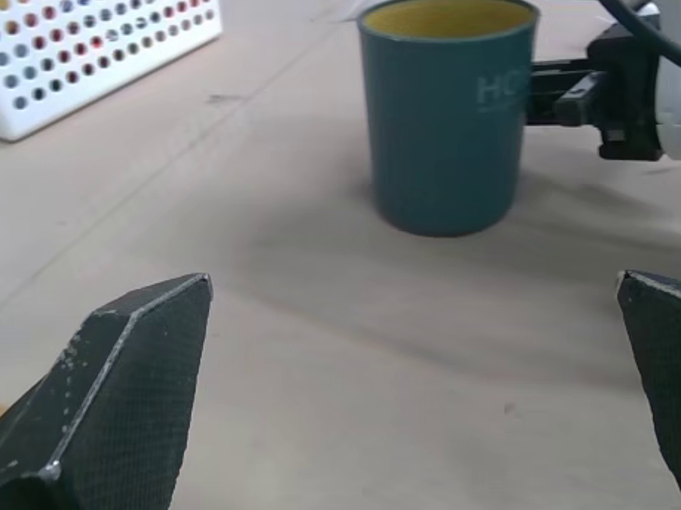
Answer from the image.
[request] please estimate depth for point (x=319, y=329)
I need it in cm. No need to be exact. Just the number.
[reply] 23
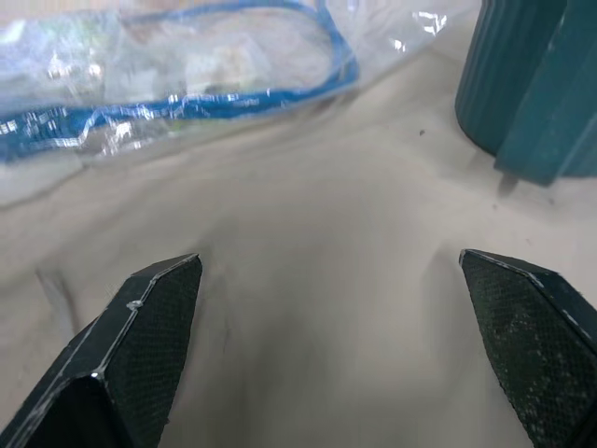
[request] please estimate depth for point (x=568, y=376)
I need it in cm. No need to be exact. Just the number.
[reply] 6
